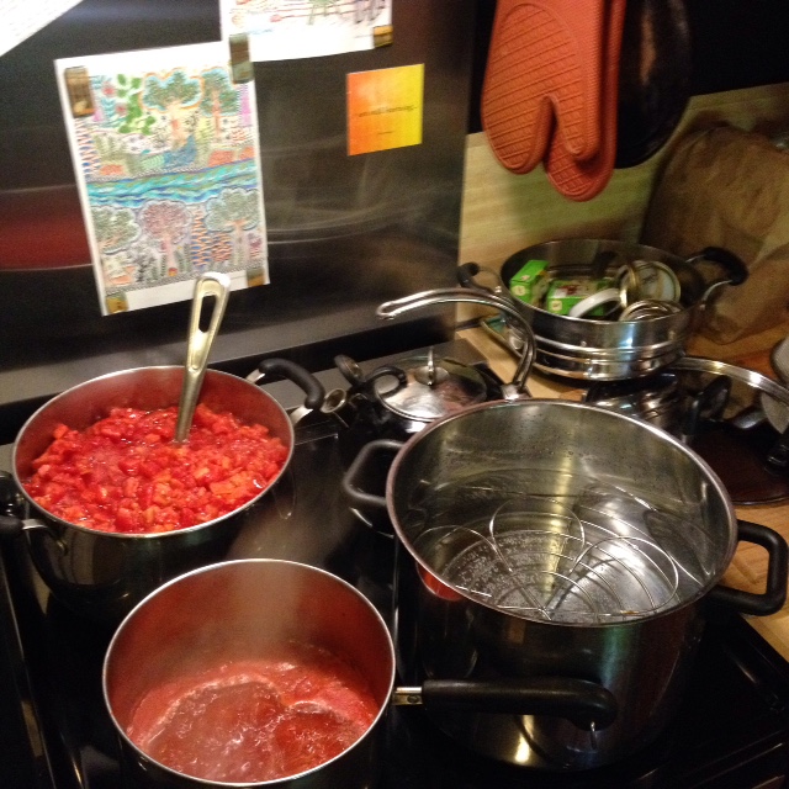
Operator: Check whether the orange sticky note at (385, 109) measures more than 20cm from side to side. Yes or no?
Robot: No.
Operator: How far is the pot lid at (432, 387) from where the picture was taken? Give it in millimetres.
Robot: That's 1458mm.
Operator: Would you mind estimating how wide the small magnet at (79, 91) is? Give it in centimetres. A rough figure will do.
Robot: 2cm
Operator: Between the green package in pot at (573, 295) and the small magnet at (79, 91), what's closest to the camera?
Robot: The small magnet is closer.
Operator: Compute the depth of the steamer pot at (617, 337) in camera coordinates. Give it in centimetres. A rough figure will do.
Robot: Around 151cm.
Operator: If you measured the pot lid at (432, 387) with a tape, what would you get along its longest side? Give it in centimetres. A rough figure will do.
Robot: Roughly 13cm.
